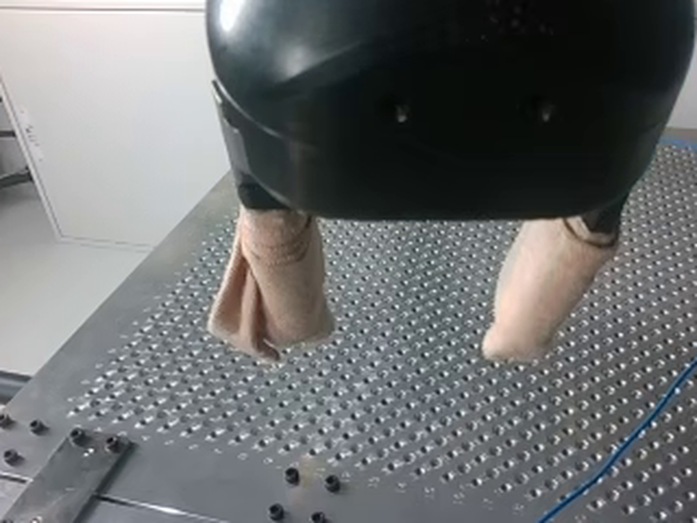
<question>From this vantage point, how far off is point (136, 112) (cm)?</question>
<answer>181 cm.</answer>
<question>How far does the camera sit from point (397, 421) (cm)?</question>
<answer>50 cm.</answer>
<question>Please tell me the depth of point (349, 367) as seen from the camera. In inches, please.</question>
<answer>22 in.</answer>
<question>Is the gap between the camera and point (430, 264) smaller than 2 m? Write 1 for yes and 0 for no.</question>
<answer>1</answer>
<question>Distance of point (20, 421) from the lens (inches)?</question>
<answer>21 in.</answer>
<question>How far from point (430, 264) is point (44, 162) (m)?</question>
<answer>1.68 m.</answer>
